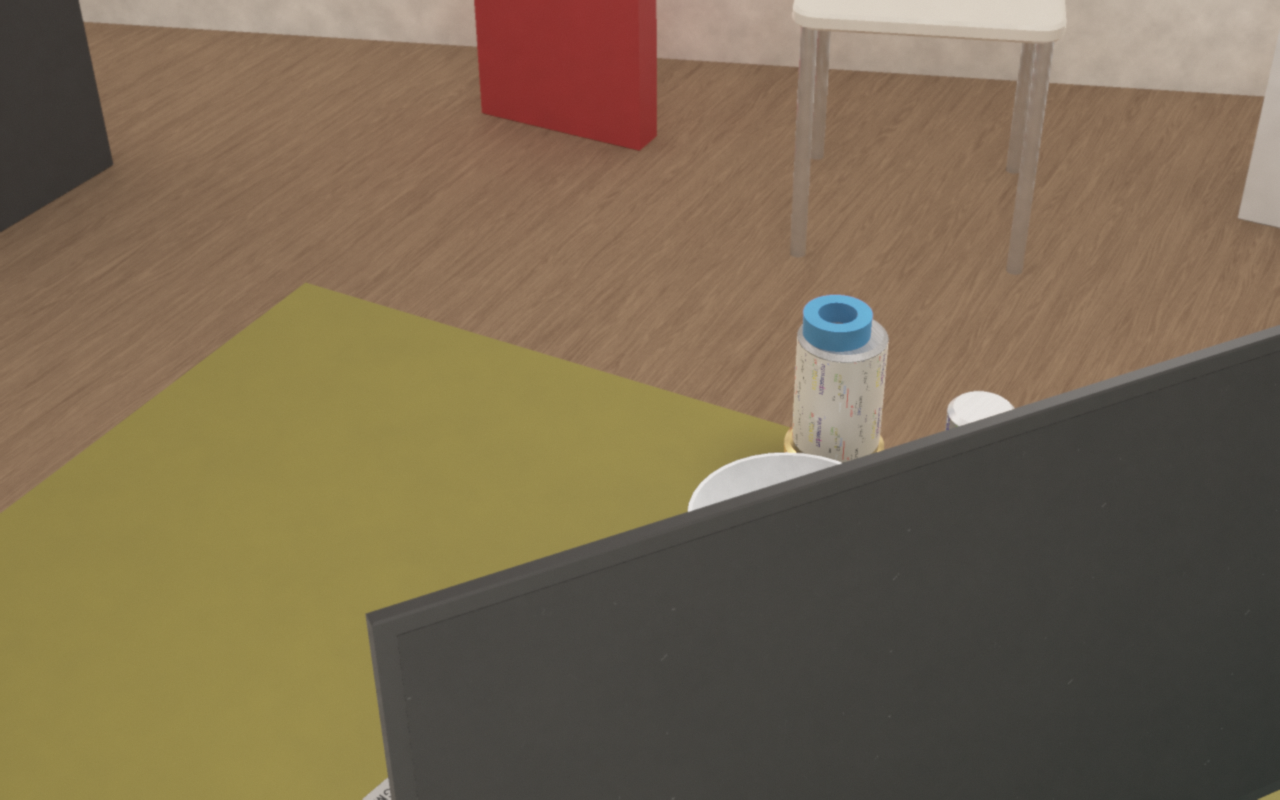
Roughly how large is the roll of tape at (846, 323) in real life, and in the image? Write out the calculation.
True size ≈ 5.4 cm
Edges: (803, 321), (871, 325)
Size in pixels = √((871 - 803)² + (325 - 321)²) = 68 px
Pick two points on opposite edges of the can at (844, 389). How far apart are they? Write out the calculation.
True size ≈ 7.2 cm
Edges: (795, 387), (883, 392)
Size in pixels = √((883 - 795)² + (392 - 387)²) = 88 px
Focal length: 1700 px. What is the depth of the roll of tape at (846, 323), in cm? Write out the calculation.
Depth = focal length × true size / size in pixels = 1700 × 5.4 / 68 = 135.0 cm
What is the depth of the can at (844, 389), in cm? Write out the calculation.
Depth = focal length × true size / size in pixels = 1700 × 7.2 / 88 = 139.1 cm
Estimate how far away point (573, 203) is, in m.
3.19
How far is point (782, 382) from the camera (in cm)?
270.3
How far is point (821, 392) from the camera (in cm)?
137.9
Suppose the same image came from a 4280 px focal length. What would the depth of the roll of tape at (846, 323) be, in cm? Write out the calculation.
Depth = focal length × true size / size in pixels = 4280 × 5.4 / 68 = 339.9 cm
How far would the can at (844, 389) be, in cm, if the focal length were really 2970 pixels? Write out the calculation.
Depth = focal length × true size / size in pixels = 2970 × 7.2 / 88 = 243.0 cm
